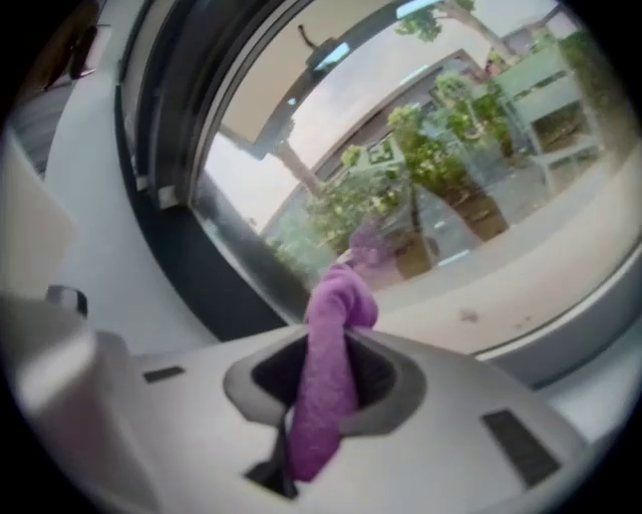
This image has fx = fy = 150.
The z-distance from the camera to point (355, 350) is 81 mm.
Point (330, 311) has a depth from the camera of 100 mm.
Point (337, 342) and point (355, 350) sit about 12 mm from each other.
